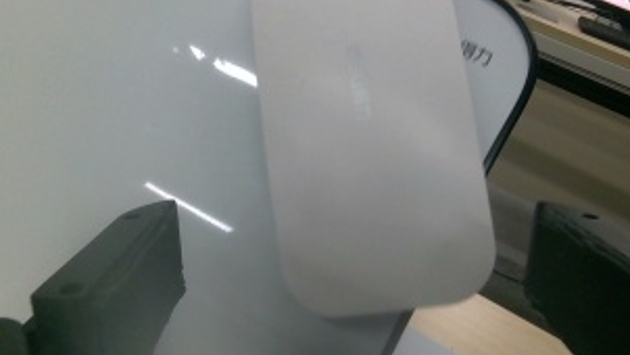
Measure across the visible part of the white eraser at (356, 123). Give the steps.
Physical span: about 6.7 cm
Opposite edges: (264, 136), (471, 109)
Span in pixels = sqrt((471 - 264)^2 + (136 - 109)^2) = 209 px
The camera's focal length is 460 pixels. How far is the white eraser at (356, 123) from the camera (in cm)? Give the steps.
Distance = focal length * physical span / span in pixels = 460 * 6.7 / 209 = 14.7 cm
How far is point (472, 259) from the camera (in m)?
0.138
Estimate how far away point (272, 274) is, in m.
0.159
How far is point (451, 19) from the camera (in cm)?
14.7
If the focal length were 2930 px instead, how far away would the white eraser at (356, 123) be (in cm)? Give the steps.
Distance = focal length * physical span / span in pixels = 2930 * 6.7 / 209 = 93.9 cm
